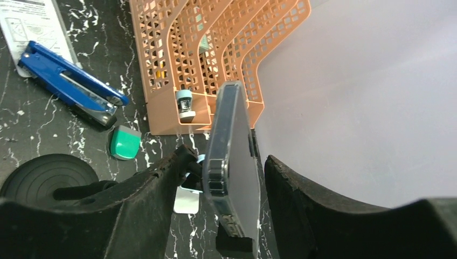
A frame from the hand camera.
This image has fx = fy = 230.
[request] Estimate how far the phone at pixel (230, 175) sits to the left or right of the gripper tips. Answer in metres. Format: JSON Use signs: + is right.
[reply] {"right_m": 0.005}
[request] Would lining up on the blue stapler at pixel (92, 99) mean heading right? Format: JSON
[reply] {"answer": false}
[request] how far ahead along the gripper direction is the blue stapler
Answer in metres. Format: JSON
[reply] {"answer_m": 0.190}
